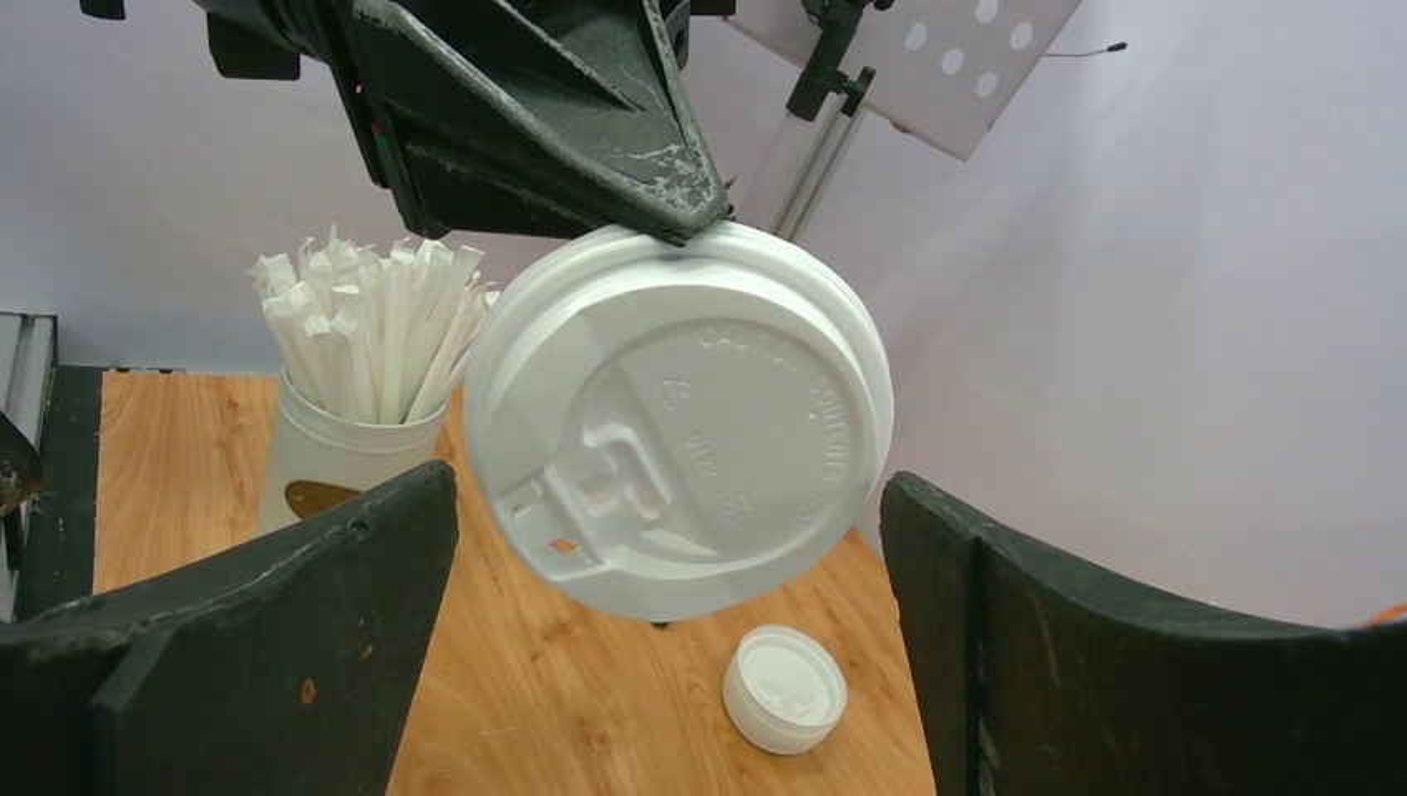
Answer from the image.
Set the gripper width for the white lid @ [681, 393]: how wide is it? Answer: ~8.2cm
